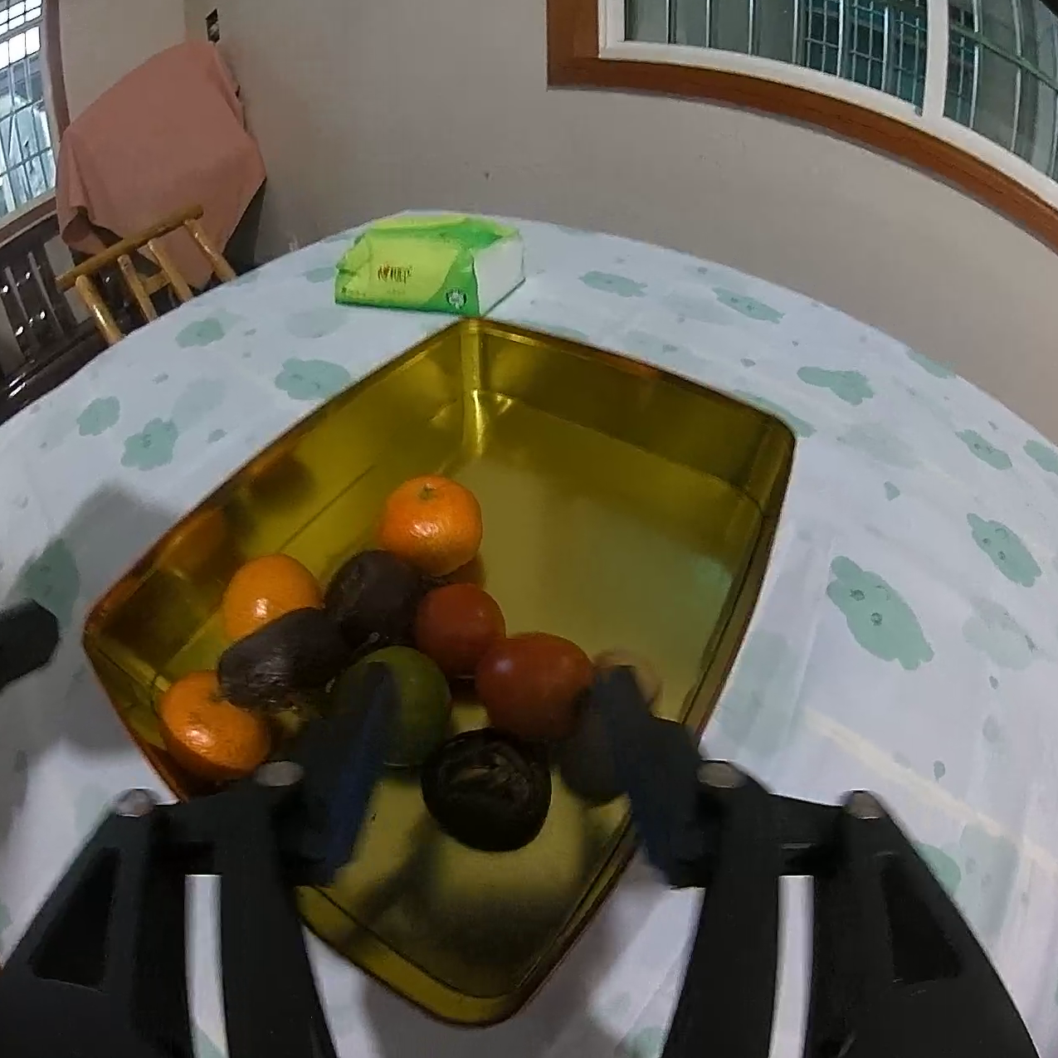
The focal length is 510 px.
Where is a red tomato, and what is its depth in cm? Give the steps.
Position in the image: (533, 679)
Edges: (511, 732), (549, 635)
Apparent span = √((549 − 511)² + (732 − 635)²) = 104 px
Actual span ≈ 3.1 cm
Depth = focal length × actual span / apparent span = 510 × 3.1 / 104 = 15.2 cm
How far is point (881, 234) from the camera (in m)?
0.557
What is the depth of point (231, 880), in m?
0.052
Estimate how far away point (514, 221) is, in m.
0.528
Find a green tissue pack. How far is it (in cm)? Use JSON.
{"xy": [455, 263], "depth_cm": 31.9}
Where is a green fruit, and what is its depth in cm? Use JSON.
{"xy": [418, 728], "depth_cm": 13.6}
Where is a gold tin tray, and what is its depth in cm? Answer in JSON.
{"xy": [630, 492], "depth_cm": 23.0}
